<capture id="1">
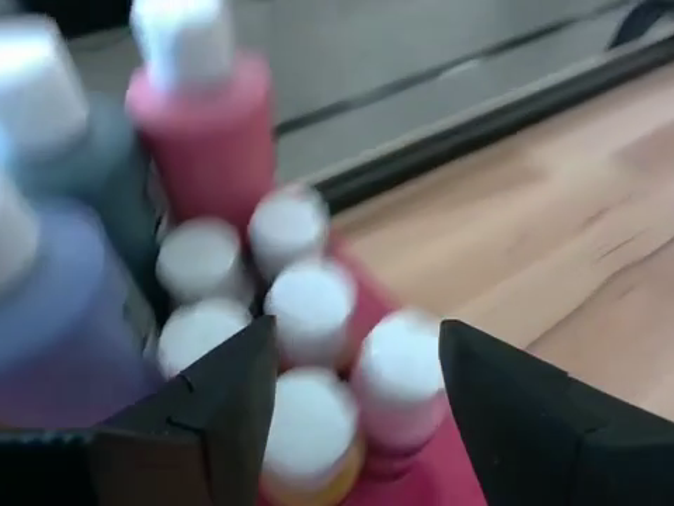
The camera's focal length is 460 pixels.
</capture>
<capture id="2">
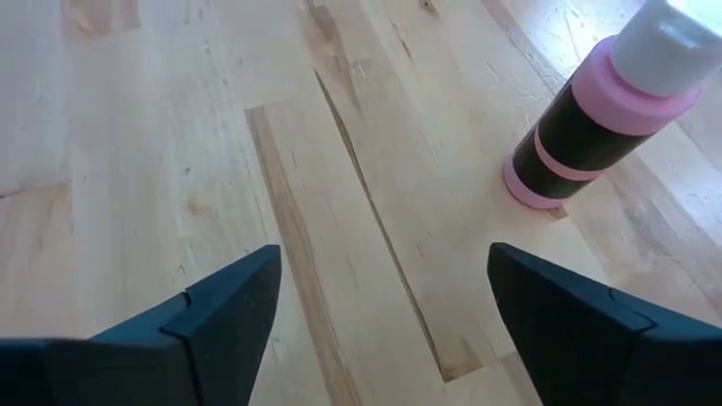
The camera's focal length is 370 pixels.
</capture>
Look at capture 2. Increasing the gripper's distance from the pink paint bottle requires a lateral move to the left.
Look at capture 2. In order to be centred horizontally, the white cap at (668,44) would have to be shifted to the left.
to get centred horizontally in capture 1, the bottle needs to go right.
